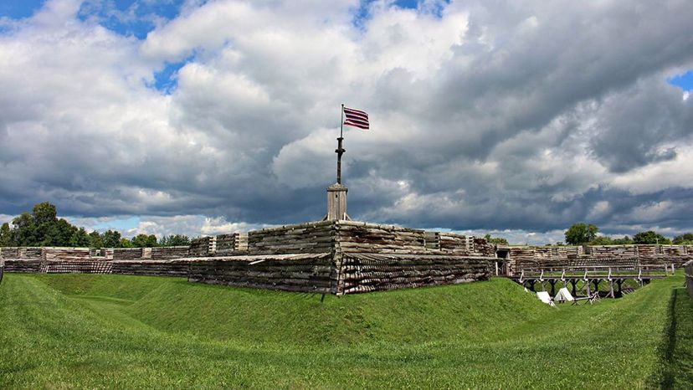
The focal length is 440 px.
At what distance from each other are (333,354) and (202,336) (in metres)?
6.77

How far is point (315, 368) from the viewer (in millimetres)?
10797

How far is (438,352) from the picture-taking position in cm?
1338

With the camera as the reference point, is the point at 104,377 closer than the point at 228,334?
Yes

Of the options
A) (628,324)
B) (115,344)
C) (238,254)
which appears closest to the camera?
(115,344)

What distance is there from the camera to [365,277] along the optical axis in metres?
18.9

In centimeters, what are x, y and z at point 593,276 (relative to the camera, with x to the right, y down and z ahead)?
(2331, 769, 4141)

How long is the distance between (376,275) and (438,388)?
10736 mm

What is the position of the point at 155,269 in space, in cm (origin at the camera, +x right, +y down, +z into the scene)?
(-1732, 671, 3978)

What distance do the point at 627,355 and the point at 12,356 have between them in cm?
1527

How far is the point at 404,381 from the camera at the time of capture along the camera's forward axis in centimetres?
940

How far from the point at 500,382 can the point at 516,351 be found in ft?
15.4

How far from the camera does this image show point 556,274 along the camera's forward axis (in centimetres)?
4625

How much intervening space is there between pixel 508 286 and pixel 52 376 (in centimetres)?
2613

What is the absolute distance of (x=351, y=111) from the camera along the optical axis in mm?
23500

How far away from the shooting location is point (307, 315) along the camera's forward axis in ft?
54.1

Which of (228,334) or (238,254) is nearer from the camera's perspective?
(228,334)

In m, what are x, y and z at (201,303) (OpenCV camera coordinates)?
(-7.54, 5.62, 22.80)

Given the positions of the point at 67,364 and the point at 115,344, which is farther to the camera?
the point at 115,344

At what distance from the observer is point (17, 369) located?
9.34m

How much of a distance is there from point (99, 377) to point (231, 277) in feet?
51.5

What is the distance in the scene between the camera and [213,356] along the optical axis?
473 inches

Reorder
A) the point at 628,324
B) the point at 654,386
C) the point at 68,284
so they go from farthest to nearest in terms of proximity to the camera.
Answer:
the point at 68,284 → the point at 628,324 → the point at 654,386
